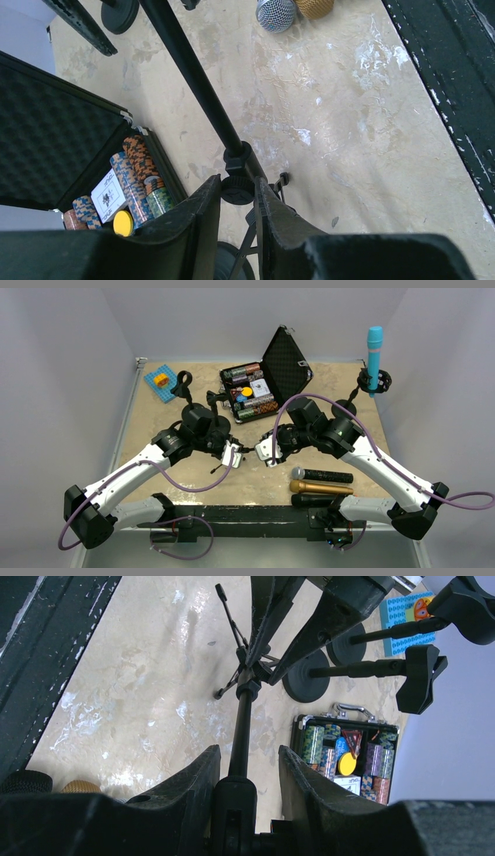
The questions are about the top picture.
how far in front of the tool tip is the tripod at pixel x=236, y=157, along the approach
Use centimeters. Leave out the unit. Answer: 1.5
